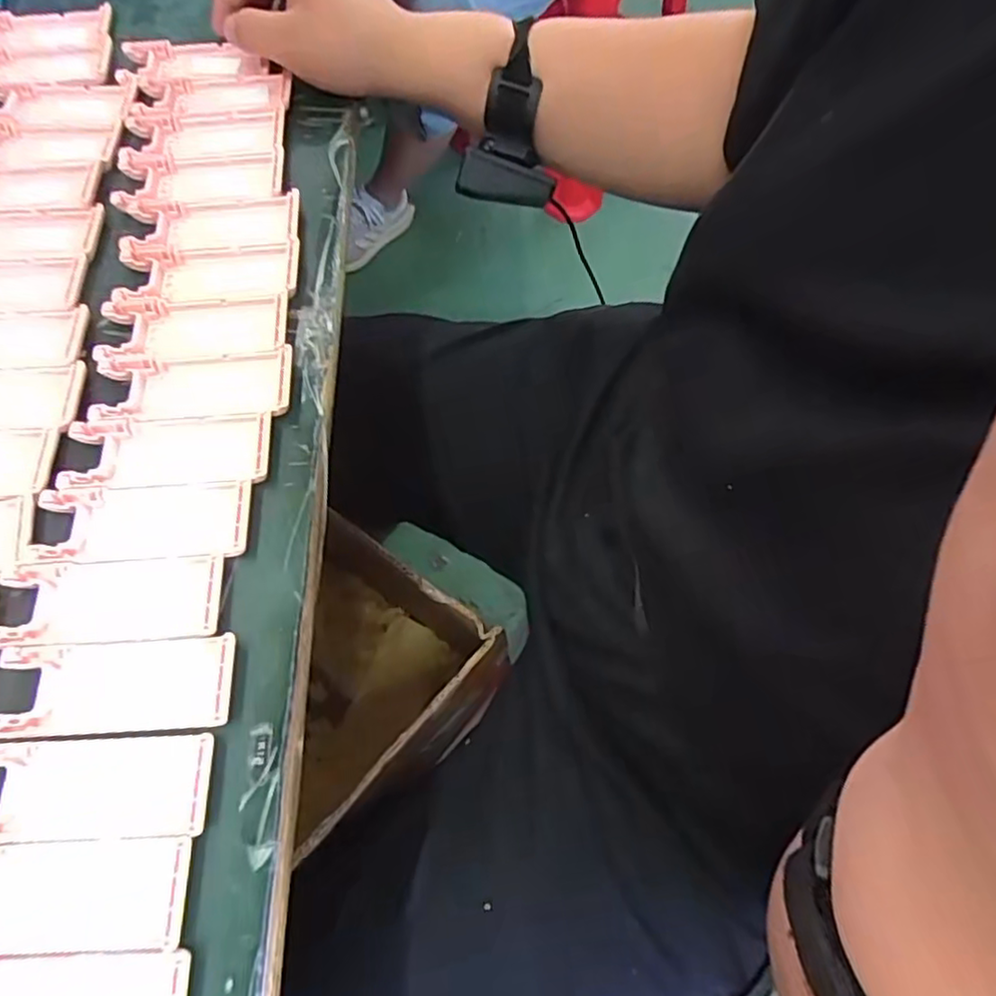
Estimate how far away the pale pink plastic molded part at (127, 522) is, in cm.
31.6
